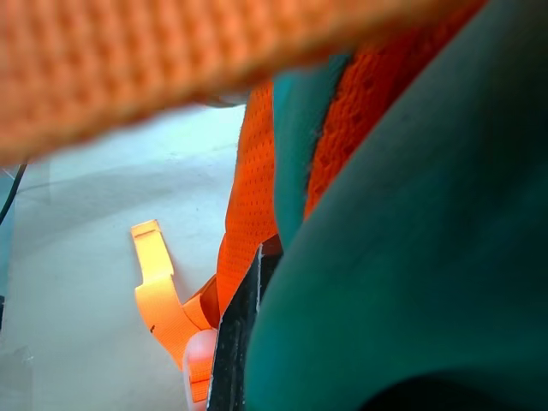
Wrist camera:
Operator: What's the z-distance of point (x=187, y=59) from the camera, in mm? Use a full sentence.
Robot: In this image, the depth of point (x=187, y=59) is roughly 62 mm.
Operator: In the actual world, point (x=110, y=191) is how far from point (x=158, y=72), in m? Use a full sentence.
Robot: The distance from point (x=110, y=191) to point (x=158, y=72) is 0.328 m.
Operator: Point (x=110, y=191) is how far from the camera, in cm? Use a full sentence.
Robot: In camera coordinates, point (x=110, y=191) has a depth of 35.3 cm.
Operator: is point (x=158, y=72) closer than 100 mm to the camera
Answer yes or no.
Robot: yes
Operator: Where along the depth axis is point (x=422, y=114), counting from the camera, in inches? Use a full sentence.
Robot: The estimated depth of point (x=422, y=114) from the camera is 2.3 in.
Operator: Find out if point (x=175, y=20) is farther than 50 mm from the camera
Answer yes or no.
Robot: yes
